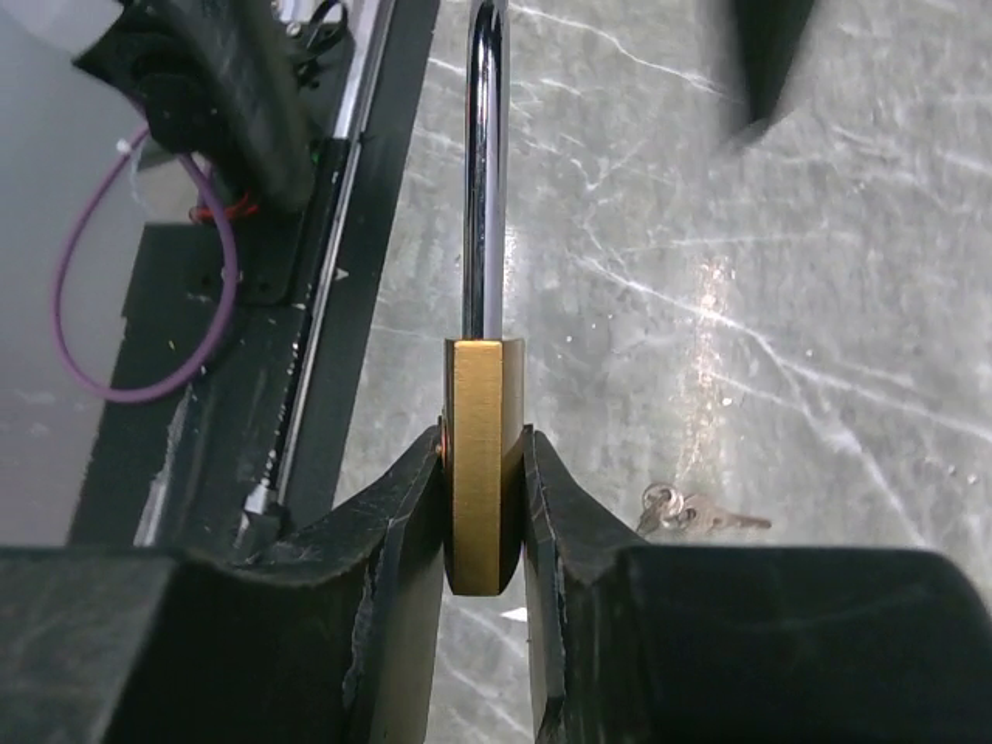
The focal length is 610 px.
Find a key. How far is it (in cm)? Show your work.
Pixel: (662, 502)
Endpoints: (657, 529), (665, 484)
Size in pixels = sqrt((665 - 657)^2 + (529 - 484)^2) = 46 px
Physical size ≈ 2.3 cm
Distance = focal length * physical size / size in pixels = 610 * 2.3 / 46 = 30.5 cm
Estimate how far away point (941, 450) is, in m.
0.297
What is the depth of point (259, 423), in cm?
35.6
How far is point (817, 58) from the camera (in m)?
0.356
